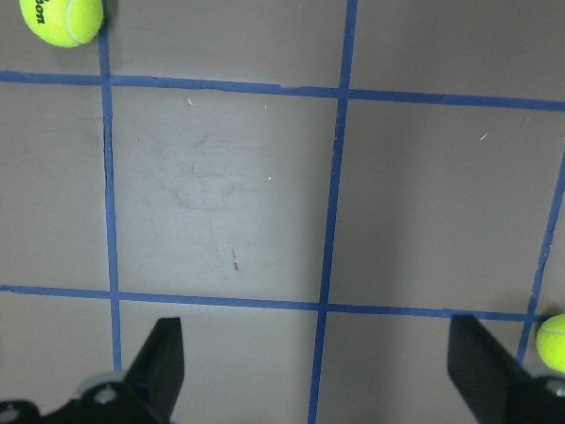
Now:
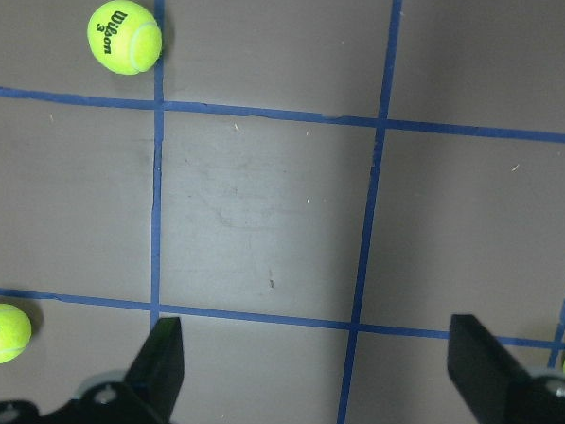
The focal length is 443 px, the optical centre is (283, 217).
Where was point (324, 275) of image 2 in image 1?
[290, 256]
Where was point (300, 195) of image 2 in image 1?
[261, 172]
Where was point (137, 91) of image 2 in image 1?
[81, 65]
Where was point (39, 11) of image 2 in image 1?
out of view
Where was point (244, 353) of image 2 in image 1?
[211, 339]
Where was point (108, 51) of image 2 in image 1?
[41, 21]
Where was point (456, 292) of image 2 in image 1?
[427, 268]
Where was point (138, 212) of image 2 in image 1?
[90, 196]
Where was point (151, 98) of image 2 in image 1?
[97, 73]
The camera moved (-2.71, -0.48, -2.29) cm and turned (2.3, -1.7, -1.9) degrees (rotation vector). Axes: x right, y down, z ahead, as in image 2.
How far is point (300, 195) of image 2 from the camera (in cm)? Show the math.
Match in image 1: (261, 172)
Lens distortion: small
Corrected for the turn = (261, 172) rotated by (-2.3, 1.7, 1.9) degrees = (275, 189)
Disparity in x = 275 - 300 = -25 px
Pixels from centre = 275 - 283 = -8 px
Depth = (focal length · move right - pixels from centre · move ahead) / disparity = (443 · (-2.71) - (-8) · (-2.29)) / (-25) = (-1200.53 - 18.32) / (-25) = -1218.85 / (-25) = 48.8 cm
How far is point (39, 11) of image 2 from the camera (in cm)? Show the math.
Match in image 1: out of view, so can't triangulate
Estimated depth ≈ 45.7 cm
